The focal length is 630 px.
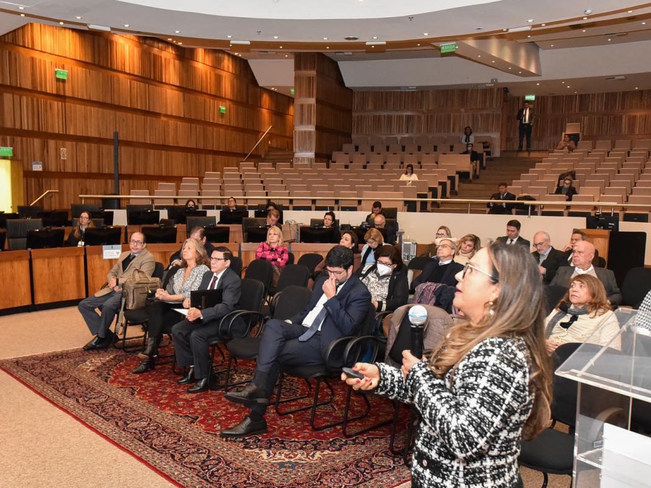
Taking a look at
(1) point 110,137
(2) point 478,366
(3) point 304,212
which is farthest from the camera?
(1) point 110,137

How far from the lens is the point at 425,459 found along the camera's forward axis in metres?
1.68

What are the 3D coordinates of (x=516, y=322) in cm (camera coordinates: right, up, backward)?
(47, -19, -155)

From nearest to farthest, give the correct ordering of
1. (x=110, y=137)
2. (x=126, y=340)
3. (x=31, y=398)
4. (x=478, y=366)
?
1. (x=478, y=366)
2. (x=31, y=398)
3. (x=126, y=340)
4. (x=110, y=137)

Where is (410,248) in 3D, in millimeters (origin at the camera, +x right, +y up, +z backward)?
(1149, -72, -8624)

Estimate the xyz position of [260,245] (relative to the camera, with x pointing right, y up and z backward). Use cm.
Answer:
(-79, -3, -761)

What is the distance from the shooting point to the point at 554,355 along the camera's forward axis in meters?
3.39

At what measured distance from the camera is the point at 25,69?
1352 cm

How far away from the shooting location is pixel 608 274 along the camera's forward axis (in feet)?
21.0

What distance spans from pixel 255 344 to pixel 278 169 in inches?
486

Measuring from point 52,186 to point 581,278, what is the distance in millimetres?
12957

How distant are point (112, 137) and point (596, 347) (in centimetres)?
1545

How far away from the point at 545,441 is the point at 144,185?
50.3ft

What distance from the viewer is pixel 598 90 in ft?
68.2

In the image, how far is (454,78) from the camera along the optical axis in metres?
19.7

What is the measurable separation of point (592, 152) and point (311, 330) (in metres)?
14.4

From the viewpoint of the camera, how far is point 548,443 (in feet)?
9.82

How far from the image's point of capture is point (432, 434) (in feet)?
5.38

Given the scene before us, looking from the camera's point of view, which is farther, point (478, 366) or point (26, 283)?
point (26, 283)

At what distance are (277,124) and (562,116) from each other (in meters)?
9.93

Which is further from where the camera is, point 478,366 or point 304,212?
point 304,212

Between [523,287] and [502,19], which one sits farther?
[502,19]

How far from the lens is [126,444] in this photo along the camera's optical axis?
3941mm
